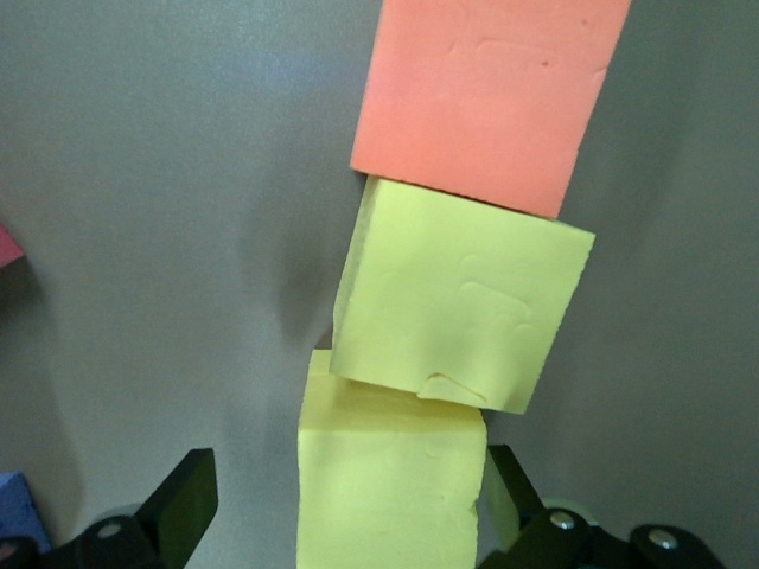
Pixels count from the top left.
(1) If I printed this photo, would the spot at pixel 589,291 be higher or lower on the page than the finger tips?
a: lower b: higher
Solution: b
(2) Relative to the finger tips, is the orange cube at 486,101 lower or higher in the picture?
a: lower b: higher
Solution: b
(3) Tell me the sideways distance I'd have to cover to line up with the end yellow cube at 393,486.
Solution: right: 1.4 cm
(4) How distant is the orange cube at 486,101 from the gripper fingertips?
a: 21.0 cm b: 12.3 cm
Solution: b
